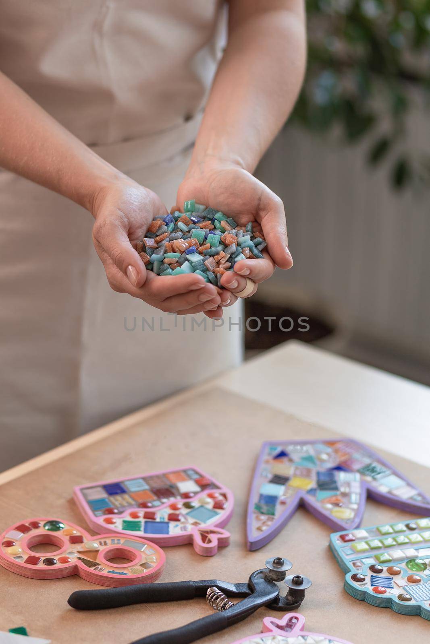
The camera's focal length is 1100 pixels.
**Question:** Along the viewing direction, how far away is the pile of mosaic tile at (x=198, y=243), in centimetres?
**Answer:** ~100.2 cm.

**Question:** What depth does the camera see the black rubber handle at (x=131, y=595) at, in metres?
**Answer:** ~0.896 m.

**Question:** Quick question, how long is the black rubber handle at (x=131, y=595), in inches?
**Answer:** ~4.1 in.

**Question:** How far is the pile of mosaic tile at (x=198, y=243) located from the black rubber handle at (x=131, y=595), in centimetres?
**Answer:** ~31.9 cm.

